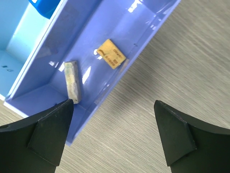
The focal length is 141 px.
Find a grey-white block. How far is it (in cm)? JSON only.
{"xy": [72, 84], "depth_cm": 17.8}
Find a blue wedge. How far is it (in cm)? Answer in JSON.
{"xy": [45, 7], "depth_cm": 13.8}
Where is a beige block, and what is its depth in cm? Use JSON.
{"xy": [111, 54], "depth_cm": 17.4}
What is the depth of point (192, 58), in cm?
18.4
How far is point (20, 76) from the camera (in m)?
0.13
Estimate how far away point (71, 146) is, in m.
0.23
